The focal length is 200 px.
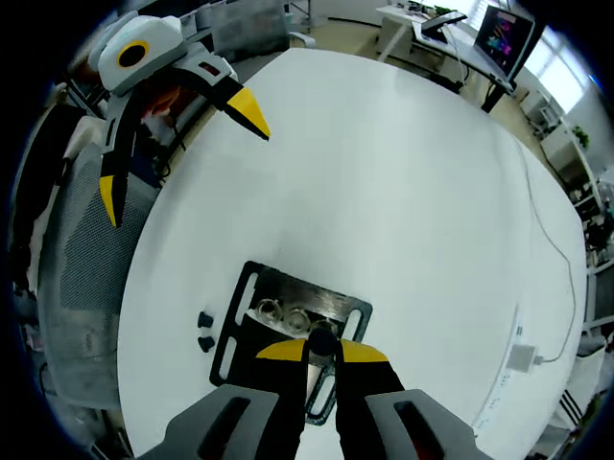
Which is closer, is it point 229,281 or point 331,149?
point 229,281

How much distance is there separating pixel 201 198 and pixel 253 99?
0.478 feet

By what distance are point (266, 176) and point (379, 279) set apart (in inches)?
6.74

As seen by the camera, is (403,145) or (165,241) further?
(403,145)

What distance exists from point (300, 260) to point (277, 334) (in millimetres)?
81

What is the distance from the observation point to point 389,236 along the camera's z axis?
0.210 metres

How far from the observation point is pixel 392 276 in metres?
0.200

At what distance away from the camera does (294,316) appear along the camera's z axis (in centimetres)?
14.4

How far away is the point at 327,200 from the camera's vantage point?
0.219 m

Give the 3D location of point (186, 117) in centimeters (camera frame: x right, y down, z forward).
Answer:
(-92.0, -87.9, 100.2)

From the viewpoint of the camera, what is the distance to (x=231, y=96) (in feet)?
0.384

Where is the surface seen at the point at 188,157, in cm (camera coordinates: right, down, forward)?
(-19.1, -12.5, 23.7)

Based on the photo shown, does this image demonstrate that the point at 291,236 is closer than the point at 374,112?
Yes

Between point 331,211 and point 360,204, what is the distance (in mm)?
33

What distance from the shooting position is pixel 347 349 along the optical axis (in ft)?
0.301

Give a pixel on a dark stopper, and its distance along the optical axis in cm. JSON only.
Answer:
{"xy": [321, 341], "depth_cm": 11.5}

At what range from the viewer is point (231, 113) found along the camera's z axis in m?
0.131

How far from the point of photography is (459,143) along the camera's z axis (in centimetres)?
25.3
